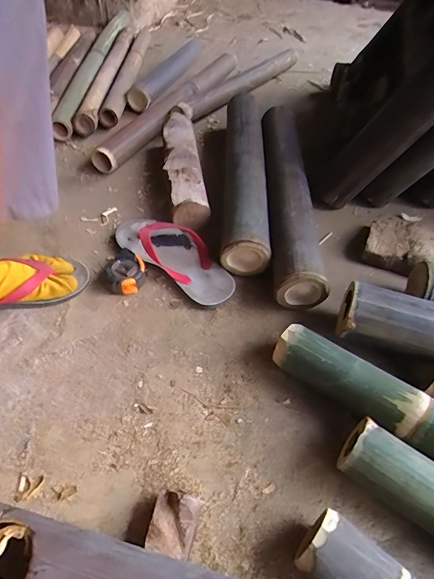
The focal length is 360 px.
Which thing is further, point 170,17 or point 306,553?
point 170,17

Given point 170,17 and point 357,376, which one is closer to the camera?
point 357,376

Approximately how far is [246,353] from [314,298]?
0.125 metres

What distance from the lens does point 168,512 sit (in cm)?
35.3

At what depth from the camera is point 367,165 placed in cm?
78.1

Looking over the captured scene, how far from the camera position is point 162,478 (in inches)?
15.80

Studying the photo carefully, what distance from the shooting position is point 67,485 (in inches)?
15.52

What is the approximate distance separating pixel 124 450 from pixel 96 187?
1.733 ft

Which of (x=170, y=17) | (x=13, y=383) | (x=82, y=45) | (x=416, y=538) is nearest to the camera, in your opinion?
(x=416, y=538)

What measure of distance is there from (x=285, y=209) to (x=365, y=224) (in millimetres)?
159

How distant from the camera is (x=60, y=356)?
49.6 cm

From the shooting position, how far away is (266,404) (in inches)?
18.02

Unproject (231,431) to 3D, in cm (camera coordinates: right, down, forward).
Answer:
(1.8, 17.1, 43.8)

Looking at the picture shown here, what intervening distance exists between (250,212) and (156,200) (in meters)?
0.222

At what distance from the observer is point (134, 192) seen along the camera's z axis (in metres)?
0.727

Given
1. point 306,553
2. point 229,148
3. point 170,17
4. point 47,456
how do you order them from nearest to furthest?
1. point 306,553
2. point 47,456
3. point 229,148
4. point 170,17

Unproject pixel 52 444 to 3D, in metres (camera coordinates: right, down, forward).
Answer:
(-0.190, 0.180, 0.422)

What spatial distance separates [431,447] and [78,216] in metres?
0.640

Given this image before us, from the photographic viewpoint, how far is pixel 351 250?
1.973 feet

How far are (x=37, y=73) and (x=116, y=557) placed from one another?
18.60 inches

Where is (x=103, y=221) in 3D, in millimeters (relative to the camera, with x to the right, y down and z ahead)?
(-210, -126, 675)

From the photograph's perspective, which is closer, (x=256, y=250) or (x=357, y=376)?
(x=357, y=376)

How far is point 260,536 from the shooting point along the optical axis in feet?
1.213
